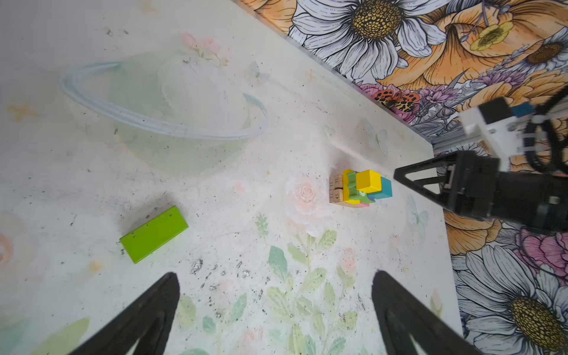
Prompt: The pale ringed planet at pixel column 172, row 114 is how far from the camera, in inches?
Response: 11.4 inches

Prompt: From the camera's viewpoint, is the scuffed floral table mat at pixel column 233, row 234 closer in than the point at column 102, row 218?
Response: no

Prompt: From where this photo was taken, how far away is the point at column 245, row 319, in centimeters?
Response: 27.4 centimeters

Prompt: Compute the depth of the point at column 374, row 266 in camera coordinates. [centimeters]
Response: 42.7 centimeters

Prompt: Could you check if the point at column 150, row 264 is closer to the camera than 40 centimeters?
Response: yes

